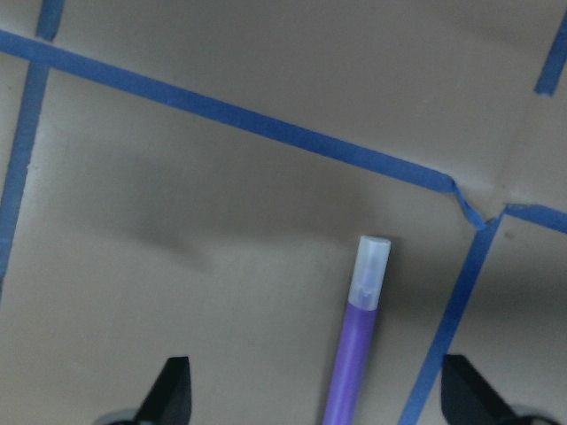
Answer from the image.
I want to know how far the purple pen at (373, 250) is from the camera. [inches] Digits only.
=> 8.1
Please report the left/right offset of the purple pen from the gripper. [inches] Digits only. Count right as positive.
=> +1.3
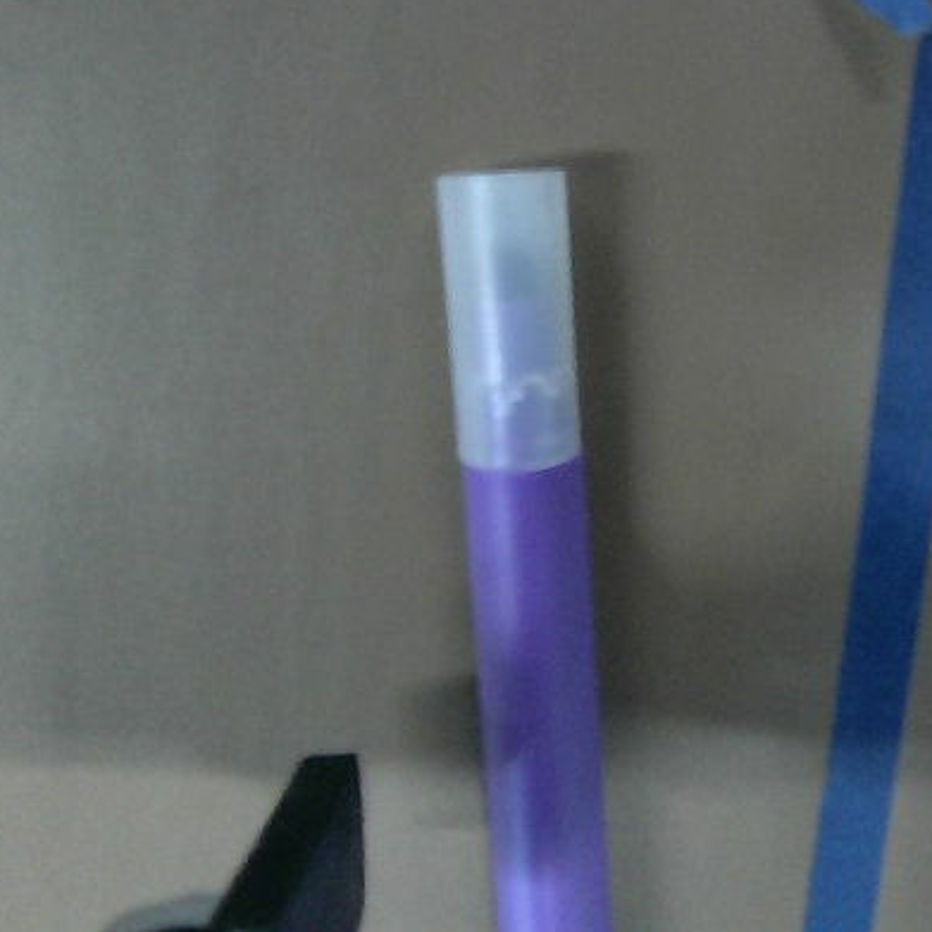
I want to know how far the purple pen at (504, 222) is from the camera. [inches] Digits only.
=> 5.3
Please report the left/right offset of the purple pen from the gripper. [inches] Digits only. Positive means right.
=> -1.0
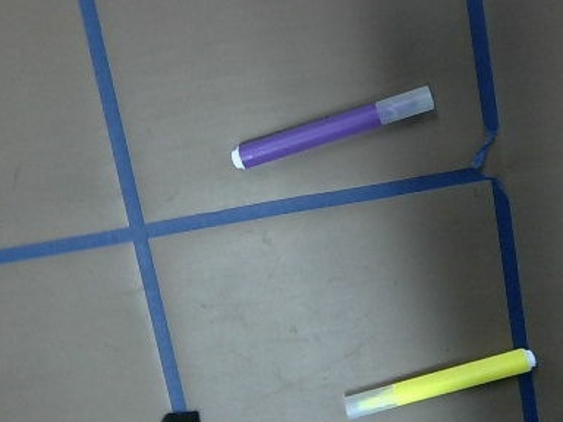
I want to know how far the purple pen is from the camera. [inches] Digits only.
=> 16.9
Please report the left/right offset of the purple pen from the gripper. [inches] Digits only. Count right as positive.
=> -0.4
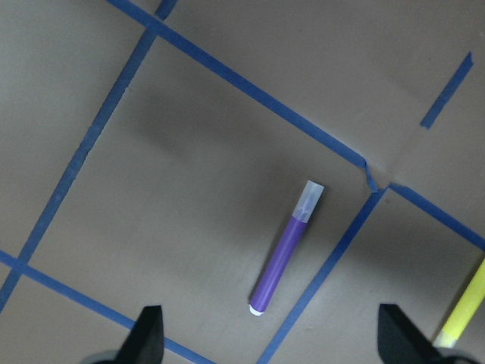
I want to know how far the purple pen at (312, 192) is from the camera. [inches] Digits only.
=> 12.1
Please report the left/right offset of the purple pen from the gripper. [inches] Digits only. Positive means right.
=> +1.9
